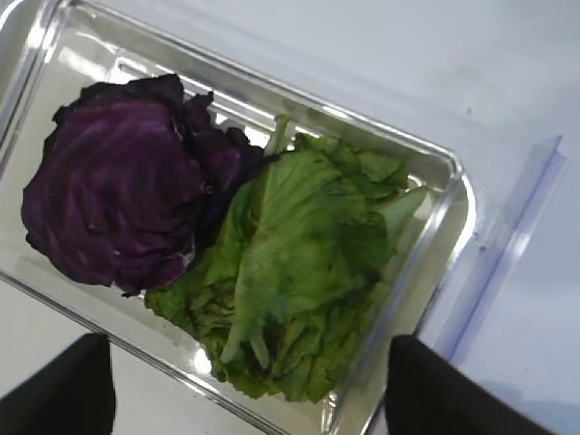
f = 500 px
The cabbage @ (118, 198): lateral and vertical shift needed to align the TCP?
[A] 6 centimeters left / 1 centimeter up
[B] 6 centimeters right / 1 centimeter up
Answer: [A] 6 centimeters left / 1 centimeter up
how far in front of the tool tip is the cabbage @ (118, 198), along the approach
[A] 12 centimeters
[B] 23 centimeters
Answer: [A] 12 centimeters
